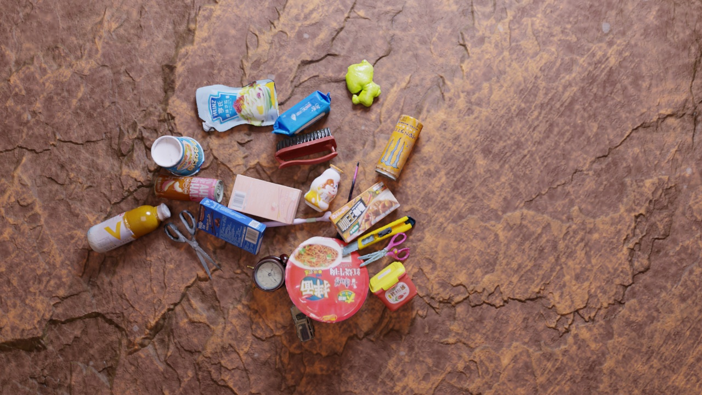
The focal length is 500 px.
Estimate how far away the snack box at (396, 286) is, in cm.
114.4
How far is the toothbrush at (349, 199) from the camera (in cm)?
118.3
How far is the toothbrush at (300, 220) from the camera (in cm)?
118.3
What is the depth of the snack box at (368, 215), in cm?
115.6
